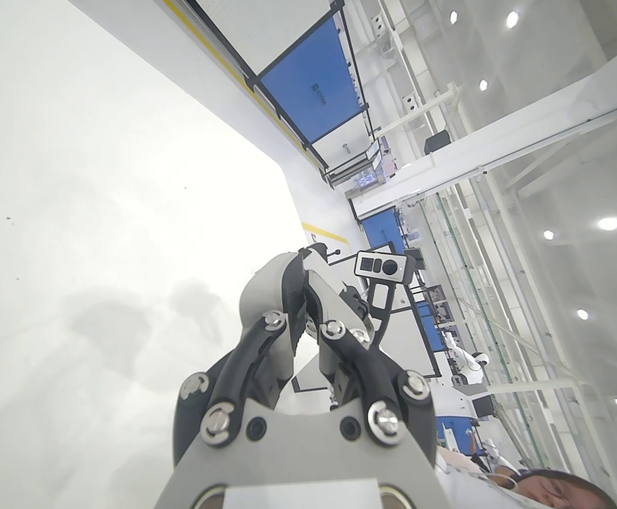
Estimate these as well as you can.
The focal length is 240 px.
distance camera to point (97,259) = 0.22 meters
true distance point (404,101) to point (453,37) = 0.92 meters
point (105,335) camera range = 0.20 meters
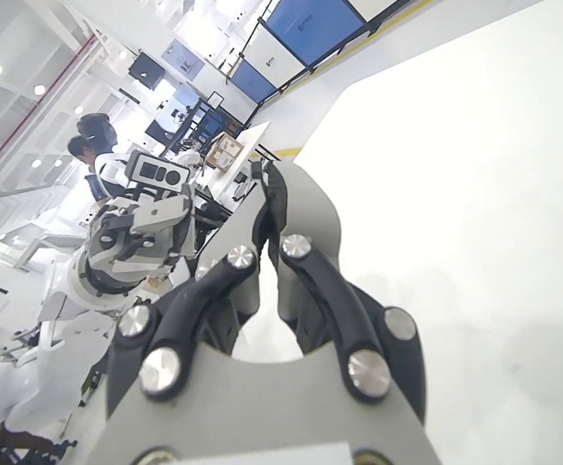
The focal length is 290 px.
distance camera to point (21,284) = 5.12 meters
true distance point (21,284) to point (556,326) = 7.09 meters
point (525,160) camera range = 0.24 meters
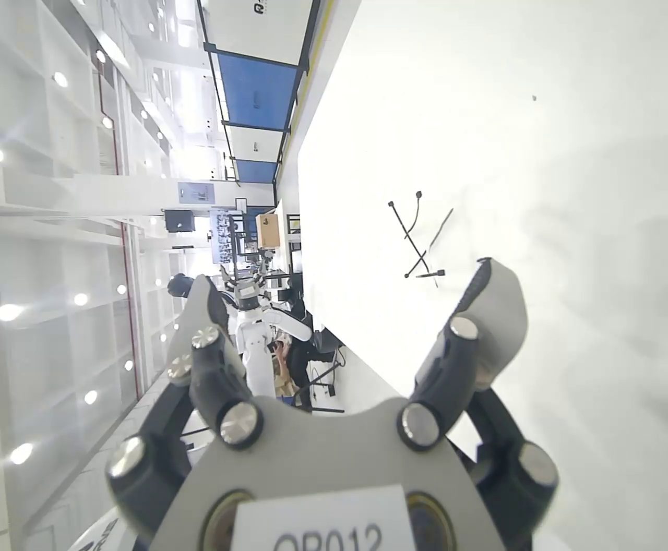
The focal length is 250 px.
distance camera to point (126,421) = 4.84 meters
true distance point (88,435) to point (129,137) = 5.76 meters
point (231,75) camera range = 2.80 meters
